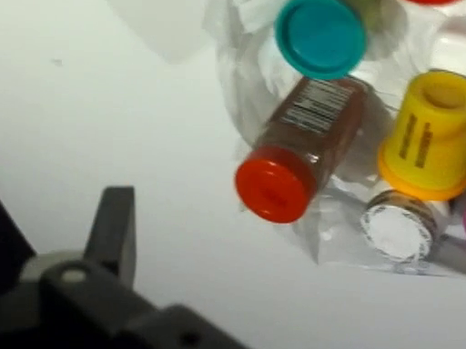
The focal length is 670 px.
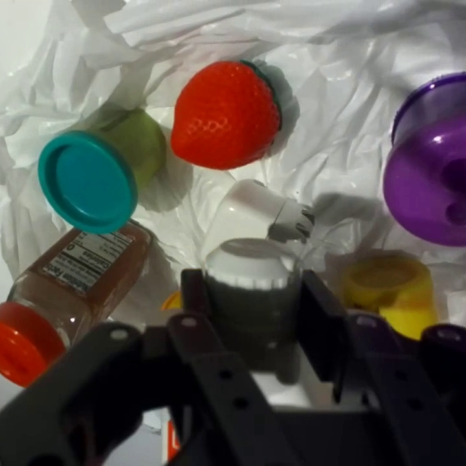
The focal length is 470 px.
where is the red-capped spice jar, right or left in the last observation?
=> Left.
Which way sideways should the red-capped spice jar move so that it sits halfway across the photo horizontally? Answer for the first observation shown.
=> Left.
